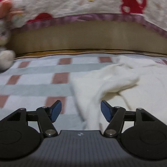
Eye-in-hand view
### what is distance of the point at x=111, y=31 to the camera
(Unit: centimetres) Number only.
52.2

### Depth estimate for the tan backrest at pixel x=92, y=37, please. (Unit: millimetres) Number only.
552

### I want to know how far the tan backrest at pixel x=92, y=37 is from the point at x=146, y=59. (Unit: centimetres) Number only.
32.3

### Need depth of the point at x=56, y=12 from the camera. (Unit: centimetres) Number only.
44.3

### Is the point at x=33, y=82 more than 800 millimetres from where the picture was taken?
No

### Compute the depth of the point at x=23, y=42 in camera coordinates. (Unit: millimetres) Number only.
569

